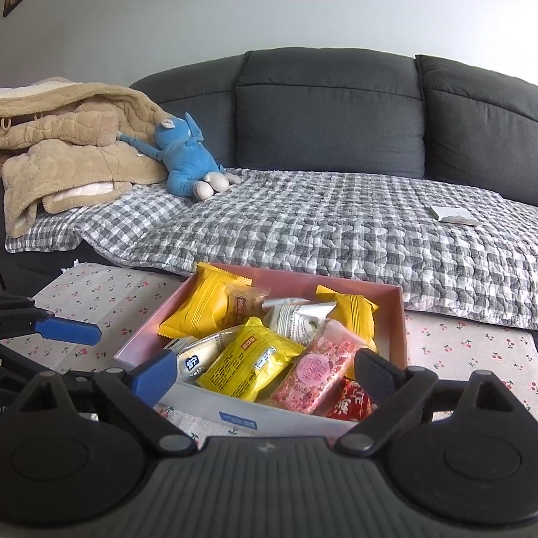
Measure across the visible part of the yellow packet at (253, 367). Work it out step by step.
Actual span ≈ 4.9 cm
Opposite edges: (228, 345), (270, 382)
Span in the image = √((270 − 228)² + (382 − 345)²) = 56 px
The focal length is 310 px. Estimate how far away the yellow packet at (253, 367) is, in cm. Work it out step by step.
Distance = focal length × actual span ÷ span in the image = 310 × 4.9 ÷ 56 = 27.1 cm
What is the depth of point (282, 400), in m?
0.240
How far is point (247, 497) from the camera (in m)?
0.042
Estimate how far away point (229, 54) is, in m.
0.959
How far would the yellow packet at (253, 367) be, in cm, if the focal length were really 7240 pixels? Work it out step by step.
Distance = focal length × actual span ÷ span in the image = 7240 × 4.9 ÷ 56 = 633.5 cm
